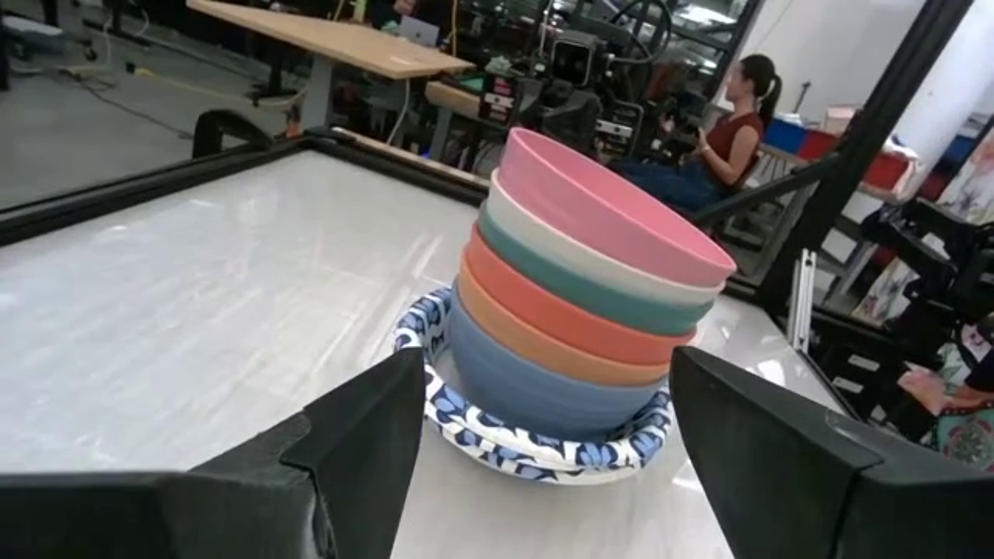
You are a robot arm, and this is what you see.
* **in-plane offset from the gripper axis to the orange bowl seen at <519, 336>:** Left by 0.1 centimeters and down by 6.3 centimeters.
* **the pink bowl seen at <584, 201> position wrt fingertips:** Right by 2.9 centimeters, up by 1.1 centimeters and forward by 14.0 centimeters.
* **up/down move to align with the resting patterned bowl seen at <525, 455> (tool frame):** Down by 11.6 centimeters.
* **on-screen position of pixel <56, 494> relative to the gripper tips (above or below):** Below.
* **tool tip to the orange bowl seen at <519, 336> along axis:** 14.9 centimeters.
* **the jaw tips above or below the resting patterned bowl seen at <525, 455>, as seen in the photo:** Above.
